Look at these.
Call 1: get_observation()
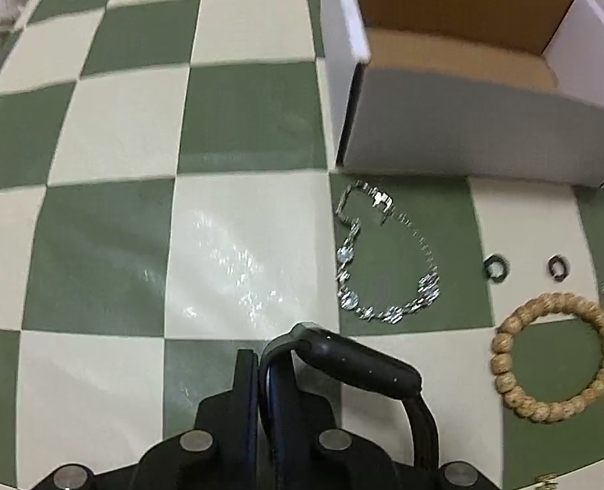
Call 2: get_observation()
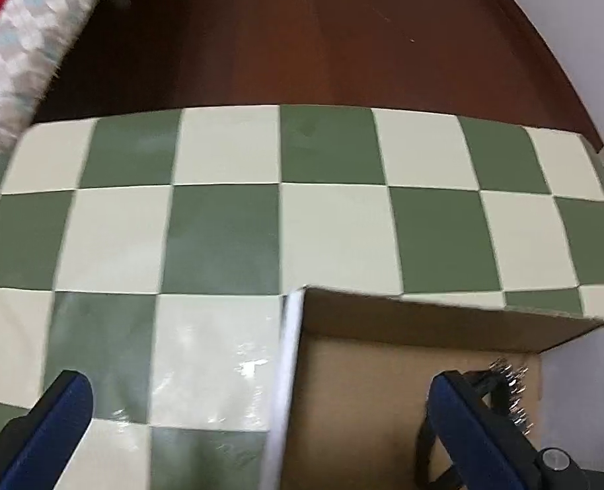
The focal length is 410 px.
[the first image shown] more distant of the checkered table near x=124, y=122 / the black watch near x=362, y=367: checkered table
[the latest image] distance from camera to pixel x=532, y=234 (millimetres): 280
